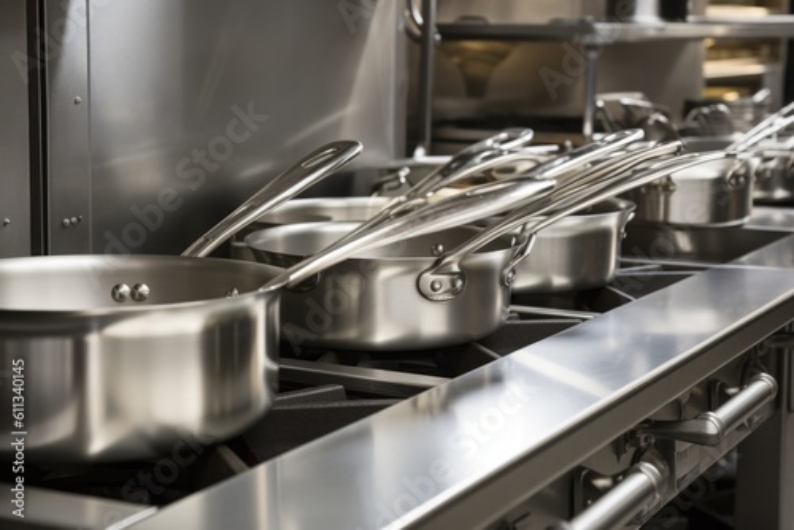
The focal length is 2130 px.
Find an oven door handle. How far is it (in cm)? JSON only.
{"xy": [718, 418], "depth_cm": 177.6}
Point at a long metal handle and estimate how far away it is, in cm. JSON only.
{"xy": [421, 222], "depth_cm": 166.9}
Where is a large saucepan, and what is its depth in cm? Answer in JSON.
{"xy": [413, 281], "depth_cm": 171.6}
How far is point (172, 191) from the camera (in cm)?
197.4
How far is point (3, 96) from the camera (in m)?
1.743
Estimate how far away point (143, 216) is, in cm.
192.6
